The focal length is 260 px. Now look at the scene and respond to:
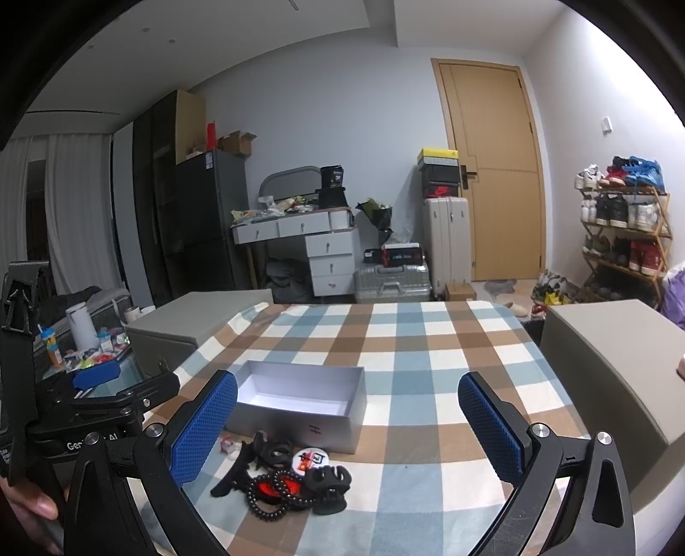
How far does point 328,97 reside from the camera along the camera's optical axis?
6.051ft

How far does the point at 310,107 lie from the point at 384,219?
1.258 m

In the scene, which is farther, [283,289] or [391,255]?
[283,289]

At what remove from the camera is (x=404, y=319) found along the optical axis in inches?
23.85

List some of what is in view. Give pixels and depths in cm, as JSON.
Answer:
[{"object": "round white badge", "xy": [310, 459], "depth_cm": 25.2}]

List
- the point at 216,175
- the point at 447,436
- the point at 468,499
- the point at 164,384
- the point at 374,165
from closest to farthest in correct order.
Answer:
the point at 164,384
the point at 468,499
the point at 447,436
the point at 216,175
the point at 374,165

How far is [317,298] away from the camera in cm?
203.8

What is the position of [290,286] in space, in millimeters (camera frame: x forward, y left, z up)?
(2090, 479, 84)

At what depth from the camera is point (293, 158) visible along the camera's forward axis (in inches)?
81.80

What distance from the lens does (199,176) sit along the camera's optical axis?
5.785 ft

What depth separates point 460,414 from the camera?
0.976ft

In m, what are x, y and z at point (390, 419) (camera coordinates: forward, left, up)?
(0.312, -0.052, -0.159)

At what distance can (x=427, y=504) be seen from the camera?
185 millimetres

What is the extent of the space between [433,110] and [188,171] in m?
2.151

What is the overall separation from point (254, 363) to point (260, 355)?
148 millimetres

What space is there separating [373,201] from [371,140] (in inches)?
23.95

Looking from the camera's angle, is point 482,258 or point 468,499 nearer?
point 468,499

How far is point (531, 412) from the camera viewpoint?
26.2 centimetres
